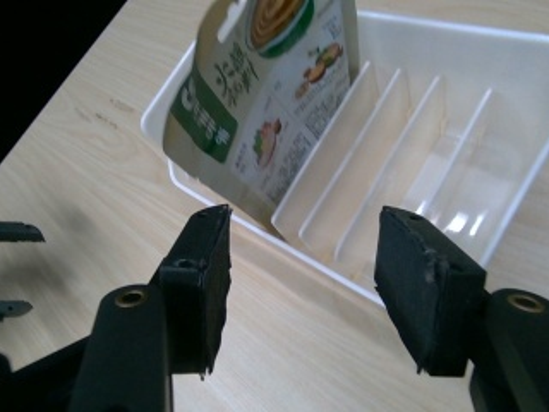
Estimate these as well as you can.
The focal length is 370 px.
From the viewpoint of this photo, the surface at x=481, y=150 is 25.0 cm away.
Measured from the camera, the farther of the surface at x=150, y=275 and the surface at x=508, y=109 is the surface at x=150, y=275.
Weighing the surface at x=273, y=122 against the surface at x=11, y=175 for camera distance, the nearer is the surface at x=273, y=122.
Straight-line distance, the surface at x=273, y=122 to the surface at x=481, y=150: 14.8 cm.
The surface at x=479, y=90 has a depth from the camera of 21.5 cm.
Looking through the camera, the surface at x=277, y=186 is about 22.2 cm away.
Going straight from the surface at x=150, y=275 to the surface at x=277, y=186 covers 16.9 cm.
